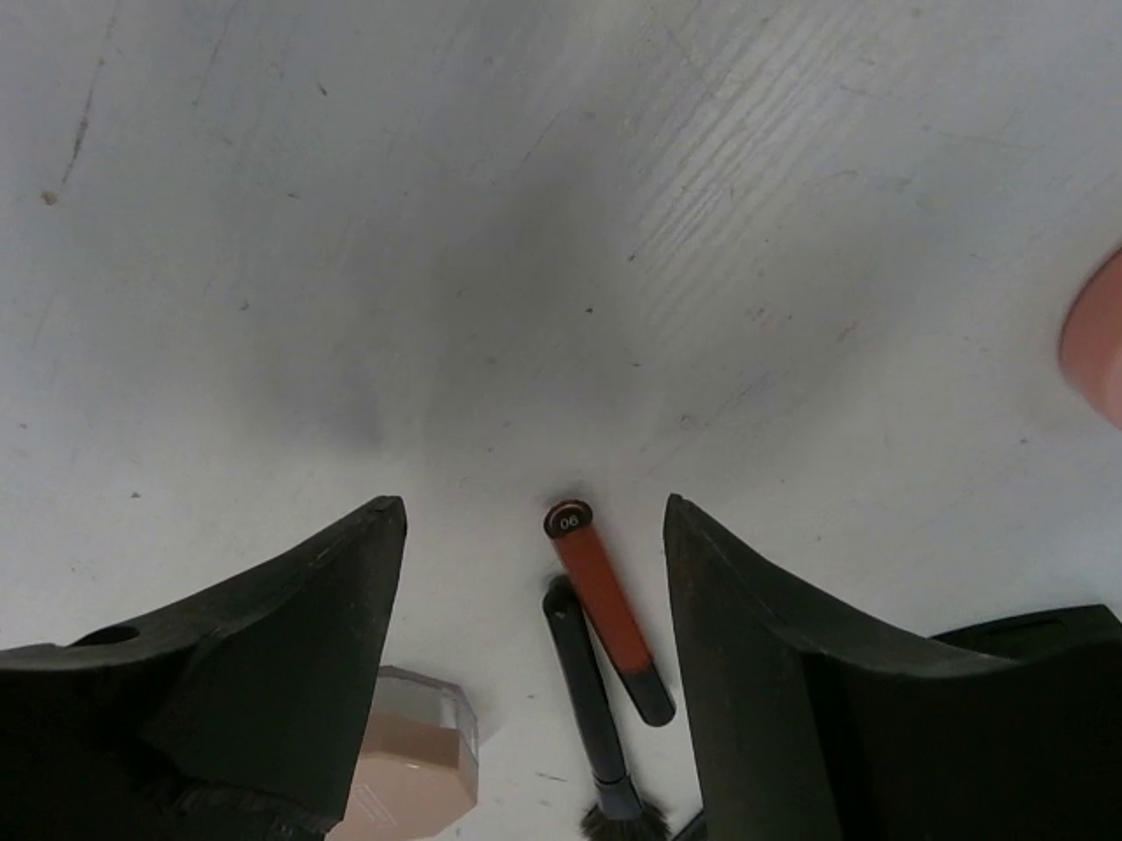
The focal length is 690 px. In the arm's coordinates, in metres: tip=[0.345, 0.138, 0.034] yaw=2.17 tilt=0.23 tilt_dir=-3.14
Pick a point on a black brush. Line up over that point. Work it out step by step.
Black brush: pixel (621, 815)
Where the gripper would land: (525, 448)
Error right in the image ≈ 0.032 m
Error up in the image ≈ -0.189 m
Image right, in the arm's axes = (cos(yaw), sin(yaw)) = (cos(2.17), sin(2.17)) = (-0.564, 0.826)
Image up, in the arm's axes = (-sin(yaw), cos(yaw)) = (-0.826, -0.564)
Move = error right × image right + error up × image up = 0.032 × (-0.564, 0.826) + (-0.189) × (-0.826, -0.564) = (0.138, 0.133) m
New position = tip + move = (0.345, 0.138) + (0.138, 0.133) = (0.483, 0.271) m
Length of the move = √(0.138² + 0.133²) = 0.192 m
Lined up before the move (within 0.02 m)? 0.192 ≥ 0.02, so no
